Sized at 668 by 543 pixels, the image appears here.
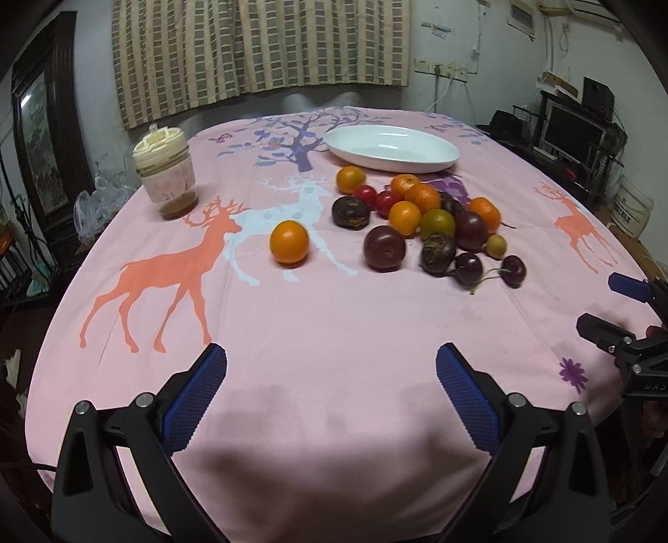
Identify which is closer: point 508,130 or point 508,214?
point 508,214

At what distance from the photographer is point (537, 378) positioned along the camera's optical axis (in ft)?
0.44

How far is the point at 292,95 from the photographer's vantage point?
1.01 metres

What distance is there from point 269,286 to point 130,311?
148mm

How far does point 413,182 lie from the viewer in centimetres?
29.8

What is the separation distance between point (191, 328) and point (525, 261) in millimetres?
340

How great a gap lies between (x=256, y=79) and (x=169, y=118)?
0.53 meters

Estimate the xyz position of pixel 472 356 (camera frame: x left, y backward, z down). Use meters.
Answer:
(-0.104, -0.161, 0.059)

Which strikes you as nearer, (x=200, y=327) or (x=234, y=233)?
(x=200, y=327)

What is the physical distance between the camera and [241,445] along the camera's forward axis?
0.409 ft

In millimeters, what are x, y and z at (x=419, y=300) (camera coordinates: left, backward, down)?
(-72, -201, 21)

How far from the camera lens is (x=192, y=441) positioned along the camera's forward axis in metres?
0.12

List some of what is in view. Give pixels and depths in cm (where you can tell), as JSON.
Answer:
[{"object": "lidded jar", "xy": [165, 173], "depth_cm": 26.3}, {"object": "empty white oval plate", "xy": [442, 144], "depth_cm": 44.4}, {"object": "monitor", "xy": [574, 131]}, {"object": "pink deer-print tablecloth", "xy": [334, 317], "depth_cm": 19.3}]

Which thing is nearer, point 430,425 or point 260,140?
point 430,425

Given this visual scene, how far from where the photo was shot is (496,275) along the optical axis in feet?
0.70

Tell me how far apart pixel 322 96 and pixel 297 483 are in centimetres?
135.7

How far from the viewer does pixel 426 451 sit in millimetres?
118

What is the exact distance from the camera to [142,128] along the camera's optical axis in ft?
2.99
